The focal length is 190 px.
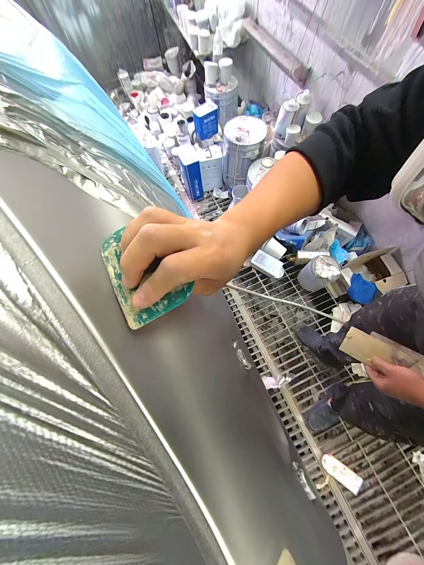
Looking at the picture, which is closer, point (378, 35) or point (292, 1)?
point (378, 35)

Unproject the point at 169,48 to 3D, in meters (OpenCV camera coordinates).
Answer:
(-0.307, -1.725, 1.442)

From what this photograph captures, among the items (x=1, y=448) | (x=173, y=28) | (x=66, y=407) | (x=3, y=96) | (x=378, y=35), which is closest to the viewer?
(x=1, y=448)

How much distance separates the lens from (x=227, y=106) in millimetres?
1334

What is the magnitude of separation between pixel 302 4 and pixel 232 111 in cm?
58.0

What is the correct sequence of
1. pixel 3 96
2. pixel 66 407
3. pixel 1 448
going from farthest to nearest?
1. pixel 3 96
2. pixel 66 407
3. pixel 1 448

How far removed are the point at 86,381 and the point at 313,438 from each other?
1.262 m

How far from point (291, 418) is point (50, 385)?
1218 mm

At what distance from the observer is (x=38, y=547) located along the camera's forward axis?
0.076 meters

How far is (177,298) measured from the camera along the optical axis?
6.47 inches

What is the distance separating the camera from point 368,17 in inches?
30.03

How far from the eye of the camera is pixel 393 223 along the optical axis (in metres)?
0.953

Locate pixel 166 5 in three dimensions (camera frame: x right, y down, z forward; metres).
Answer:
(-0.283, -1.748, 1.234)

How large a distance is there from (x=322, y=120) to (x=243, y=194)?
0.595m

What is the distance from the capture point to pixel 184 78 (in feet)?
5.168

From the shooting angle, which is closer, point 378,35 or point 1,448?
point 1,448

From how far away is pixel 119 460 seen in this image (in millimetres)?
113

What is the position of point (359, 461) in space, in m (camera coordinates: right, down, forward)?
(0.728, 0.875, 0.923)

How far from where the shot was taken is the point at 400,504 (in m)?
0.858

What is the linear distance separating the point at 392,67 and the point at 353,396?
1.310m

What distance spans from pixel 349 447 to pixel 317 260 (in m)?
0.952

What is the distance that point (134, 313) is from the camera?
0.165m

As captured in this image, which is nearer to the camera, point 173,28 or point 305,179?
point 305,179
